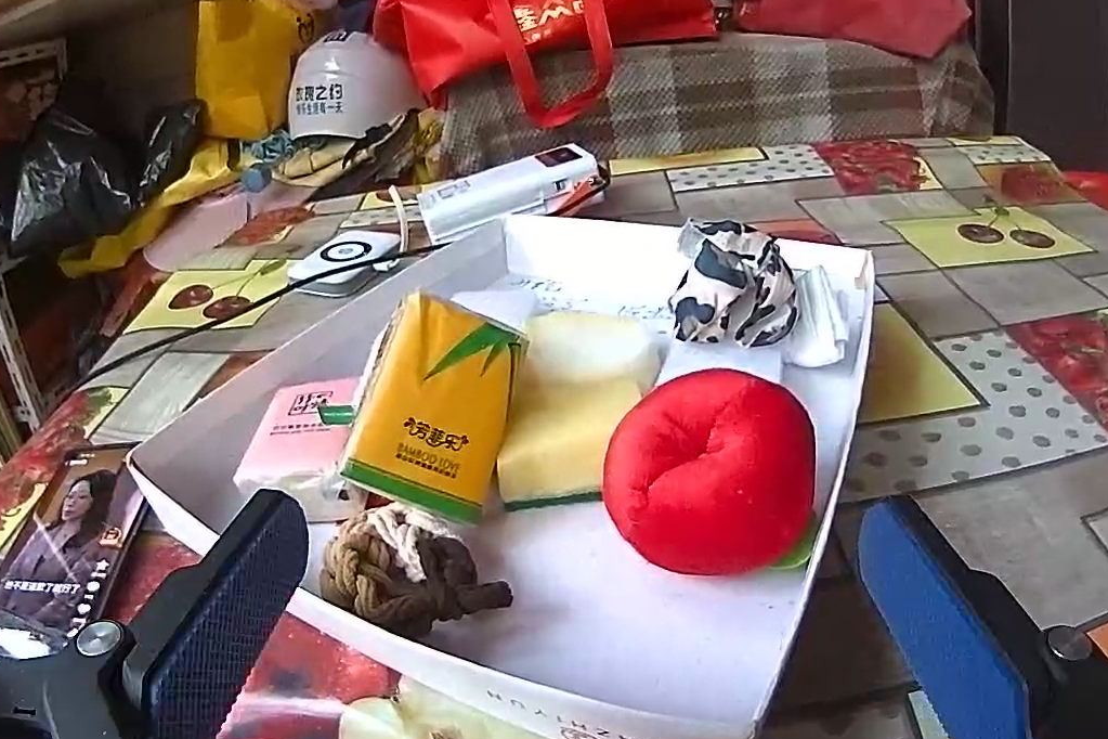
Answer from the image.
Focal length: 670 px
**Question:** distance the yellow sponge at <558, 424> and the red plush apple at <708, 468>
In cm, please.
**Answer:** 7.1 cm

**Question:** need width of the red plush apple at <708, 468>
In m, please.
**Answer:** 0.064 m

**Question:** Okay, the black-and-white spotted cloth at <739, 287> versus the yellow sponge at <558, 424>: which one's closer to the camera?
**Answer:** the yellow sponge

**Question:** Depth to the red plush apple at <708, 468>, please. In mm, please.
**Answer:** 187 mm

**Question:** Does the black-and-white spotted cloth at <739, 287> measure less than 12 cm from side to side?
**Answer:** yes

